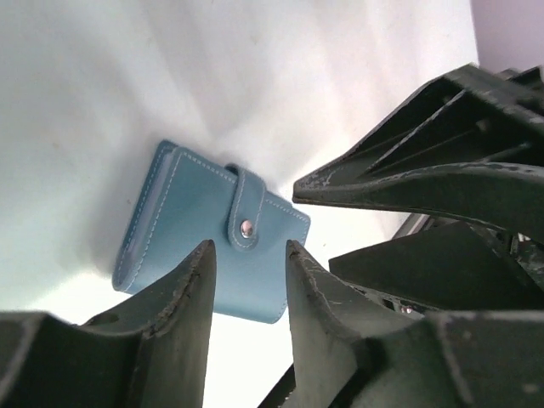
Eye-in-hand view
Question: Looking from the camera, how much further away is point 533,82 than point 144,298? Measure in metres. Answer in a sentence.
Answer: I'd say 0.049 m.

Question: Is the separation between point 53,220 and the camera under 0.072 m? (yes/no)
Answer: No

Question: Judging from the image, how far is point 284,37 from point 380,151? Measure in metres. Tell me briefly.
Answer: approx 0.128 m

